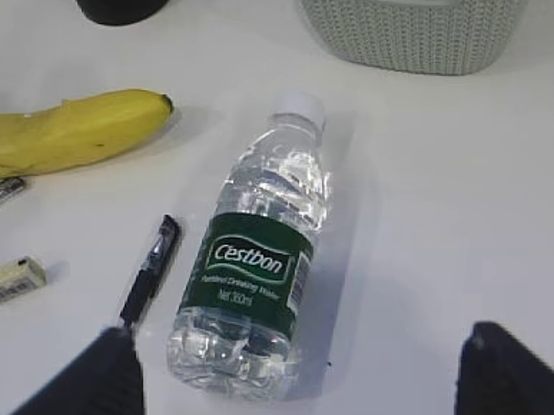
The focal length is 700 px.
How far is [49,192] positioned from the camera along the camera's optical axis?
1.539 feet

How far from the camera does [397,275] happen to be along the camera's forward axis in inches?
15.44

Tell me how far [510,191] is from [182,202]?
7.85 inches

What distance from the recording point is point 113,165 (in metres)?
0.470

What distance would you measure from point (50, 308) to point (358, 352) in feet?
0.609

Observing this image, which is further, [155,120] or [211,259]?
[155,120]

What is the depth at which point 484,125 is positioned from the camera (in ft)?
1.410

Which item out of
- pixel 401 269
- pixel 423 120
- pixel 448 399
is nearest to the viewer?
pixel 448 399

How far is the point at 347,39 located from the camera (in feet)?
1.451

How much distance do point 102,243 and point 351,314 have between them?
163 mm

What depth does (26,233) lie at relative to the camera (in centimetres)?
45.5

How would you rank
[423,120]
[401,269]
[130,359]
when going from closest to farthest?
[130,359]
[401,269]
[423,120]

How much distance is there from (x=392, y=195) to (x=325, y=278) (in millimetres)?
66

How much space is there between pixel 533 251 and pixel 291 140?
5.81 inches

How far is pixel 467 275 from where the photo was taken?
38.4cm

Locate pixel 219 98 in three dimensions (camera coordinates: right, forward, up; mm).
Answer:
(-39, 482, 75)

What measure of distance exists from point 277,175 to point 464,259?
4.52 inches

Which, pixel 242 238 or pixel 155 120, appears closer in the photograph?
pixel 242 238

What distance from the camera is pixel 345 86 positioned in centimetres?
46.6

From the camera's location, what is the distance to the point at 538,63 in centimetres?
44.5

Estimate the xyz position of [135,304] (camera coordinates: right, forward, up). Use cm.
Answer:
(-8.1, 40.7, -5.5)

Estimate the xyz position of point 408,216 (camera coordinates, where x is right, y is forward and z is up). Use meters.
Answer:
(0.077, 0.409, -0.005)

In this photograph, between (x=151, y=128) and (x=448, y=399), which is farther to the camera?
(x=151, y=128)
